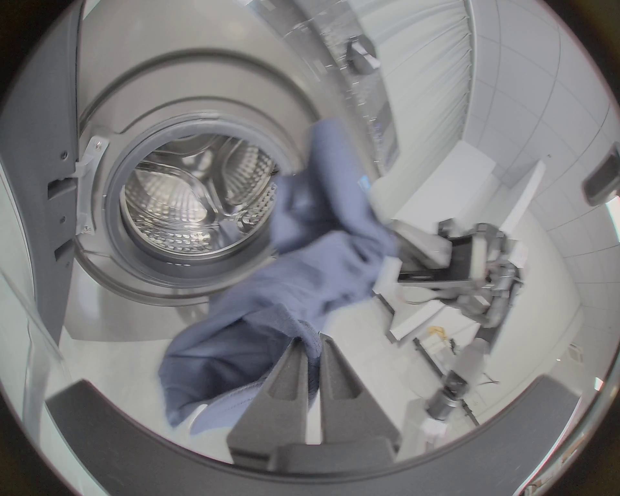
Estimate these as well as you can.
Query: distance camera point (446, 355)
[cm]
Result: Approx. 171.7 centimeters
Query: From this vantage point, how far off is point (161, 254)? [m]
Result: Approx. 0.278 meters
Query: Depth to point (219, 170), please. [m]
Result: Approx. 0.437 meters
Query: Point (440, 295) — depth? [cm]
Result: Approx. 16.7 centimeters
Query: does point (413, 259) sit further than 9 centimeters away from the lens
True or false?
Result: True
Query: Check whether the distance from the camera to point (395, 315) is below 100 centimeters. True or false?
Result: False
